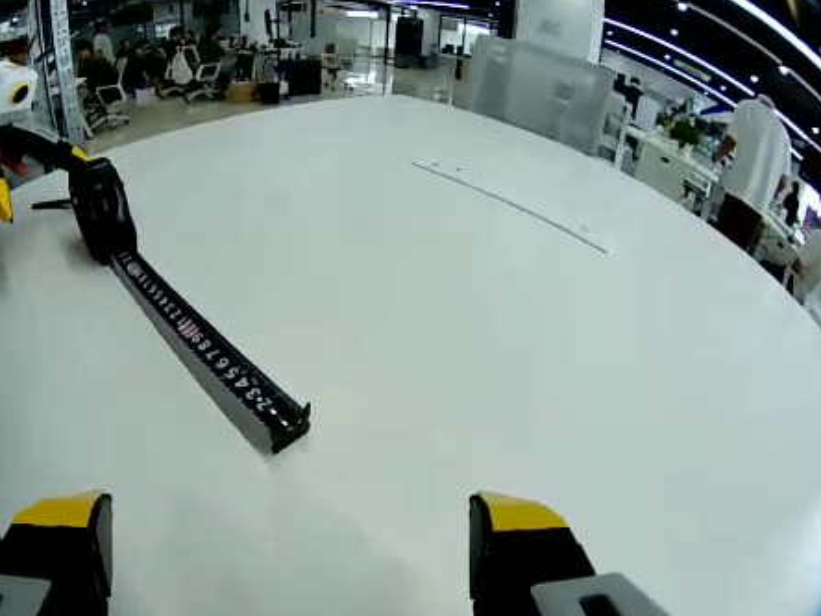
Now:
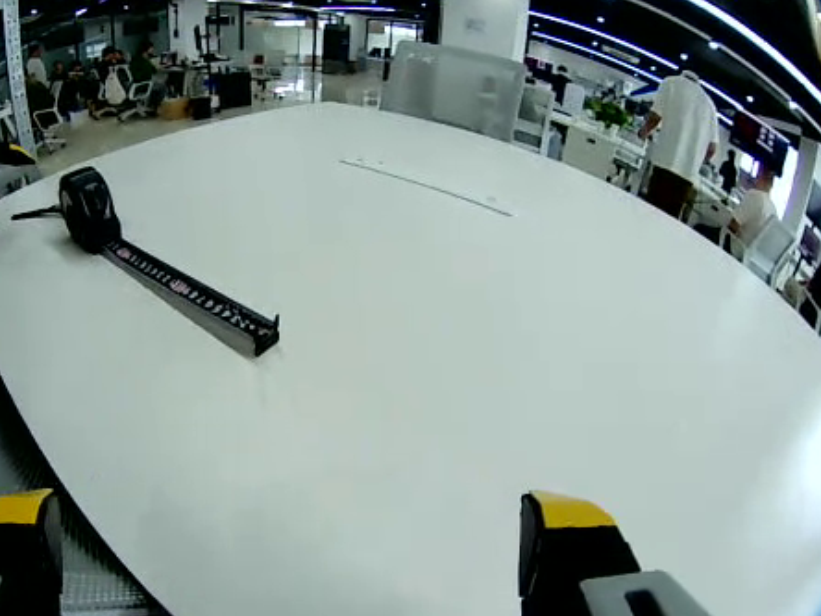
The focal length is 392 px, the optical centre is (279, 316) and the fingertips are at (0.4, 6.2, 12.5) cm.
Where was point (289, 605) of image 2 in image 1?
out of view
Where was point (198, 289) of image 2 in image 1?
[211, 338]
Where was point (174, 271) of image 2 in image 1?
[185, 305]
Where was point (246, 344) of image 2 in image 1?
[263, 437]
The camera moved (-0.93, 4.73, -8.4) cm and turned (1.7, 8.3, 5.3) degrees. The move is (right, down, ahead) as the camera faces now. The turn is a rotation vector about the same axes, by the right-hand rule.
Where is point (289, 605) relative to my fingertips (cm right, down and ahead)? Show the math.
Match in image 1: out of view, so can't triangulate
Depth by eye ≈ 14.6 cm
Right of the camera ≈ 0.5 cm
Down from the camera ≈ 13.4 cm
From the fingertips = (right, down, depth) - fingertips = (0.5, 13.4, 14.6) - (0.4, 6.2, 12.5) = (0.1, 7.2, 2.1) cm
Is that point where the fingertips would close? no
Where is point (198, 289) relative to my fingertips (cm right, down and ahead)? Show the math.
Match in image 1: (211, 338)
Lens distortion: small
With the camera's turn undone = (211, 338) rotated by (-1.7, -8.3, -5.3) degrees = (153, 360)
Shift in y = 360 - 289 = 71 px
Pixels from centre = 360 - 316 = 44 px
Depth = (focal length * move down - pixels from centre * move ahead) / shift = (392 * 4.73 - 44 * (-8.4)) / 71 = (1854.16 - (-369.6)) / 71 = 2223.76 / 71 = 31.3 cm
Right of the camera = (x - centre x) * depth / focal length = (198 - 279) * 31.3 / 392 = -6.5 cm
Down from the camera = (y - centre y) * depth / focal length = (289 - 316) * 31.3 / 392 = -2.2 cm
From the fingertips = (right, down, depth) - fingertips = (-6.5, -2.2, 31.3) - (0.4, 6.2, 12.5) = (-6.9, -8.4, 18.8) cm
Is that point where the fingertips would close? no
